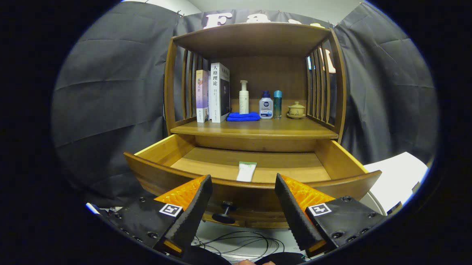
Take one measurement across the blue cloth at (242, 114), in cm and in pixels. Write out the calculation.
Physical size ≈ 12.3 cm
Edges: (228, 114), (258, 114)
Size in the image = 258 - 228 = 30 px
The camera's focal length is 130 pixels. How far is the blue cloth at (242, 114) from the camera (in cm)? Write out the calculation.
Depth = focal length * physical size / size in the image = 130 * 12.3 / 30 = 53.3 cm
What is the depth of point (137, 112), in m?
0.699
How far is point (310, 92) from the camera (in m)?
0.594
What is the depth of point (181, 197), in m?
0.084
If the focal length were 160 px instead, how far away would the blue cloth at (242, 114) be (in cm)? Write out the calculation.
Depth = focal length * physical size / size in the image = 160 * 12.3 / 30 = 65.6 cm
